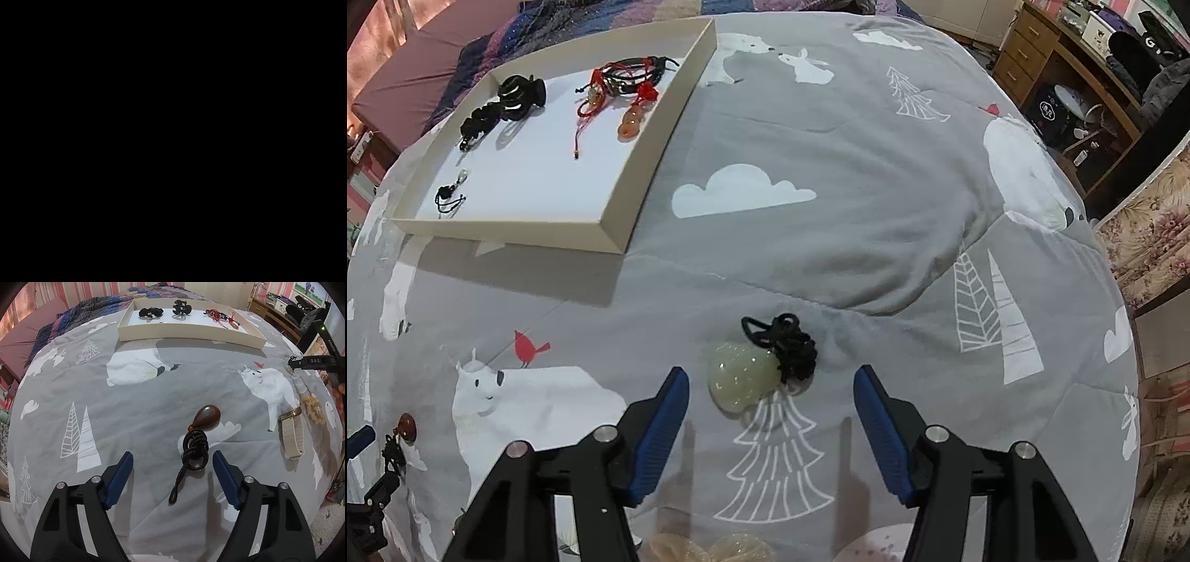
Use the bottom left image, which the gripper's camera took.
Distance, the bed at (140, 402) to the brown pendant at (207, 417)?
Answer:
Approximately 8.1 cm.
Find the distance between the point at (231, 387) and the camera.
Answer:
Around 17.6 cm.
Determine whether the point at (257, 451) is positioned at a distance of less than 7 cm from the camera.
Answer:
no
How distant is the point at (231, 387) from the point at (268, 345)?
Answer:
Roughly 27.7 cm in a straight line.
